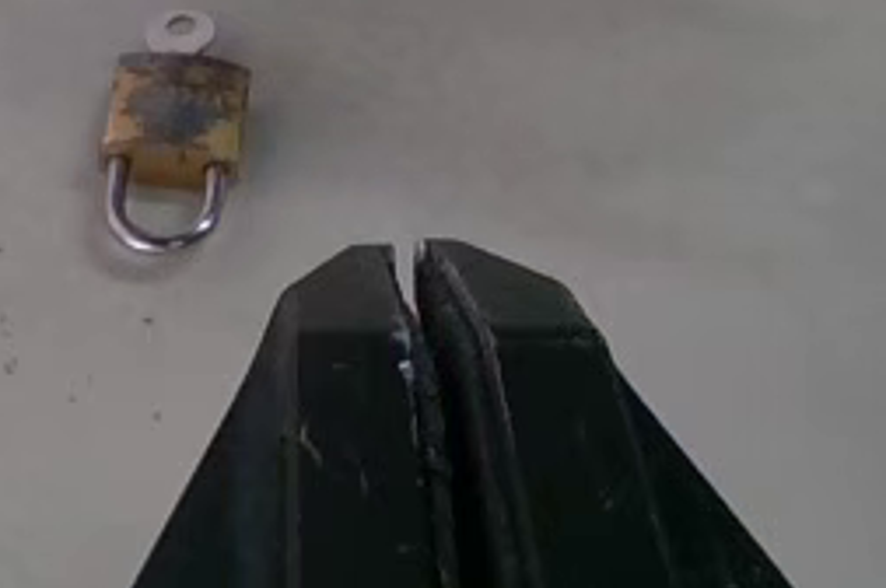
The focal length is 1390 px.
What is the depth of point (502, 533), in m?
0.07
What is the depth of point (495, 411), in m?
0.07
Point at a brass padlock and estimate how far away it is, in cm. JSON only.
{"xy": [180, 99], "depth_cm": 23.5}
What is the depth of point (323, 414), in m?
0.07
